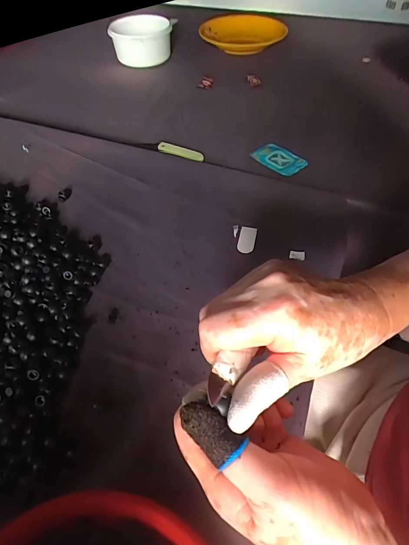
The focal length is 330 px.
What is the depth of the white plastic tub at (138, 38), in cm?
85.3
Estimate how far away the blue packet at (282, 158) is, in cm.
61.9
